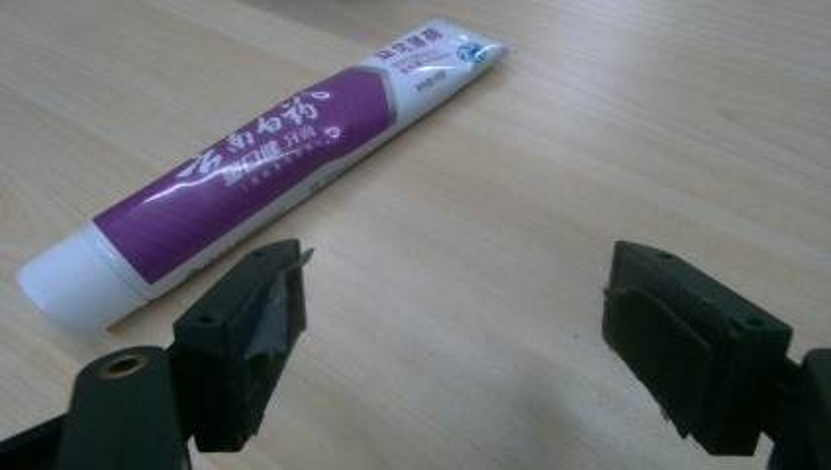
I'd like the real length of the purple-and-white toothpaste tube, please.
7.3 in
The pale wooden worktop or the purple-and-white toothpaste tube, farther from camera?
the pale wooden worktop
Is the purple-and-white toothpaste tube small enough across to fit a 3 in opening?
yep
